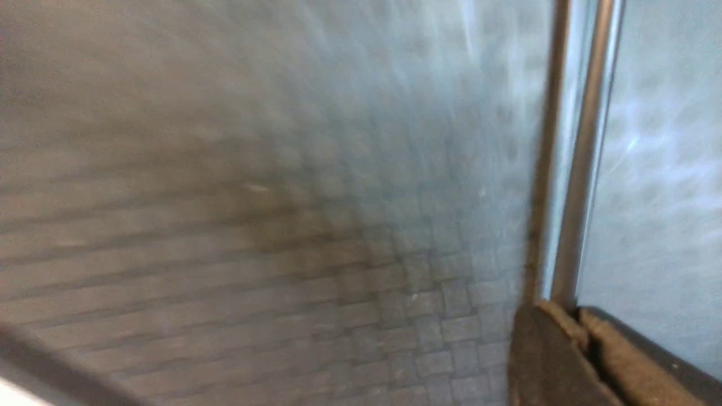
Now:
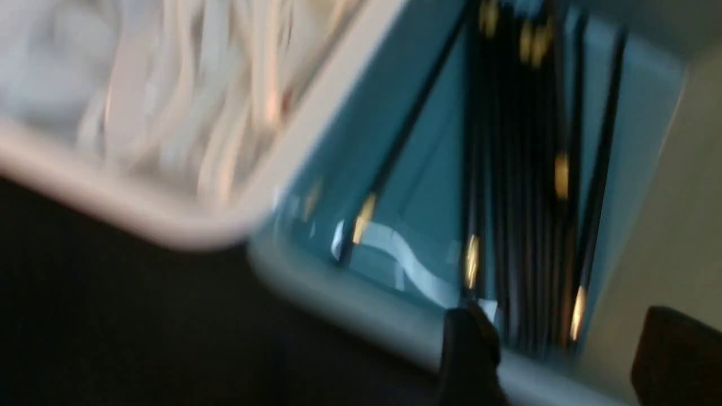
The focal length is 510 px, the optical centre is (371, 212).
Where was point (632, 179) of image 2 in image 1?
out of view
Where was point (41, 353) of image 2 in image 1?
out of view
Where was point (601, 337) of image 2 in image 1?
out of view
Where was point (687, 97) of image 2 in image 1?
out of view
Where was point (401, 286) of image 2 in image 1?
out of view
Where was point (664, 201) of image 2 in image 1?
out of view
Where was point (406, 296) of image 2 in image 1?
out of view
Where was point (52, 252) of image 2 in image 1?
out of view
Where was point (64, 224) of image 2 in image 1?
out of view
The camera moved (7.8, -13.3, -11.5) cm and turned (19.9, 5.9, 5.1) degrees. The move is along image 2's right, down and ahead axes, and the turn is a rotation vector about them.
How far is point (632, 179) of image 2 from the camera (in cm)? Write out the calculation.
In image 1: out of view, so can't triangulate
Estimated depth ~ 33.1 cm
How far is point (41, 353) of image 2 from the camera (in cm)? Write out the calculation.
In image 1: out of view, so can't triangulate
Estimated depth ~ 26.9 cm
